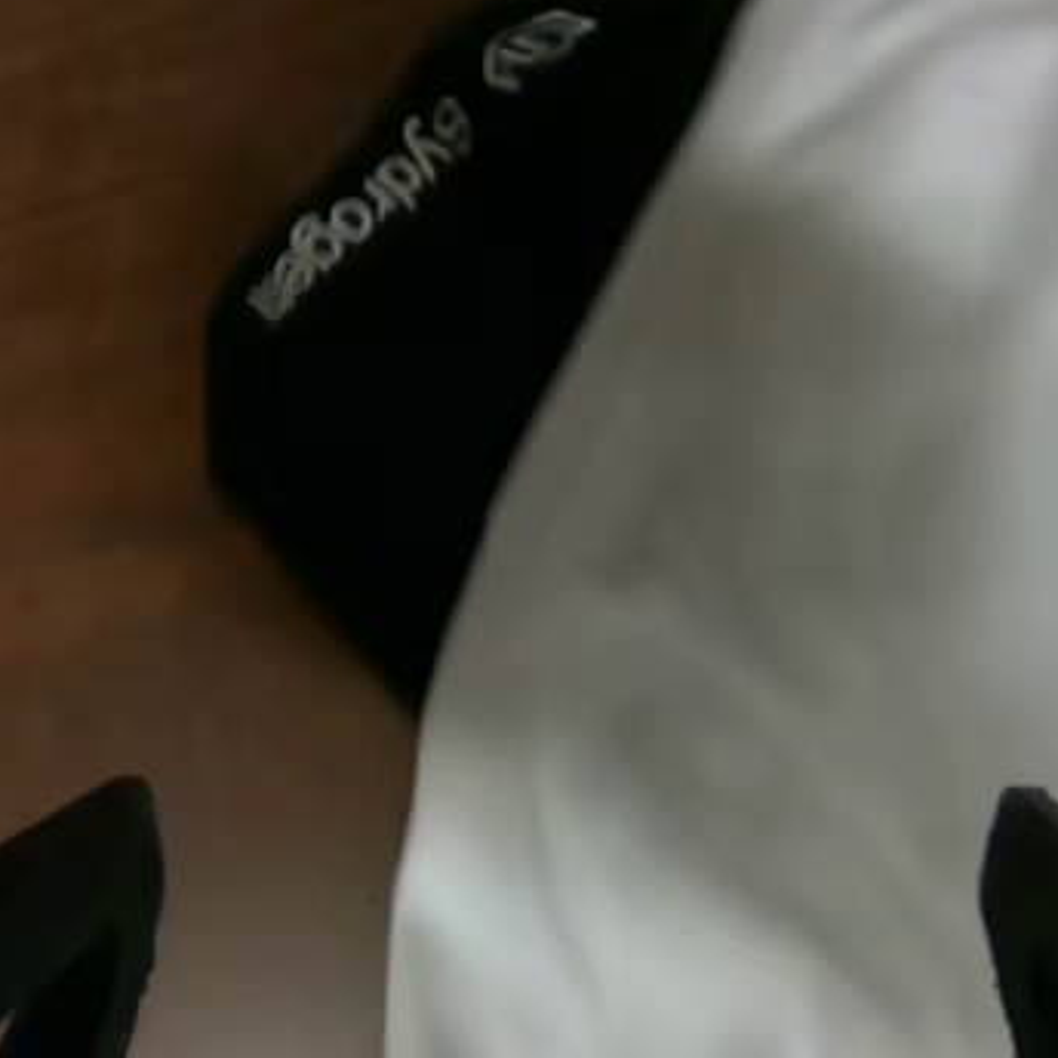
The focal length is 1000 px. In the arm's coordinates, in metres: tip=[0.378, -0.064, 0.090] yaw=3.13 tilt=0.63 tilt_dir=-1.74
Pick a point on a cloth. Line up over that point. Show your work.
Cloth: at (1034, 484)
Spot straight below the gripper: (521, 795)
Error right in the image ≈ 0.060 m
Error up in the image ≈ 0.043 m
Image right, in the arm's axes = (cos(yaw), sin(yaw)) = (cos(3.13), sin(3.13)) = (-1.000, 0.012)
Image up, in the arm's axes = (-sin(yaw), cos(yaw)) = (-0.012, -1.000)
Move = error right · image right + error up · image up = 0.060 · (-1.000, 0.012) + 0.043 · (-0.012, -1.000) = (-0.061, -0.042) m
Goal = tip + move = (0.378, -0.064) + (-0.061, -0.042) = (0.317, -0.106) m
Distance to move = √((-0.061)² + (-0.042)²) = 0.074 m
Lined up already (within 0.02 m)? 0.074 ≥ 0.02, so no
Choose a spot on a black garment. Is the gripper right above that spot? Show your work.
Black garment: at (401, 315)
Spot straight below the gripper: (521, 795)
Error right in the image ≈ -0.022 m
Error up in the image ≈ 0.077 m
Image right, in the arm's axes = (cos(yaw), sin(yaw)) = (cos(3.13), sin(3.13)) = (-1.000, 0.012)
Image up, in the arm's axes = (-sin(yaw), cos(yaw)) = (-0.012, -1.000)
Move = error right · image right + error up · image up = -0.022 · (-1.000, 0.012) + 0.077 · (-0.012, -1.000) = (0.021, -0.077) m
Goal = tip + move = (0.378, -0.064) + (0.021, -0.077) = (0.399, -0.141) m
Distance to move = √(0.021² + (-0.077)²) = 0.080 m
Lined up (within 0.02 m)? 0.080 ≥ 0.02, so no
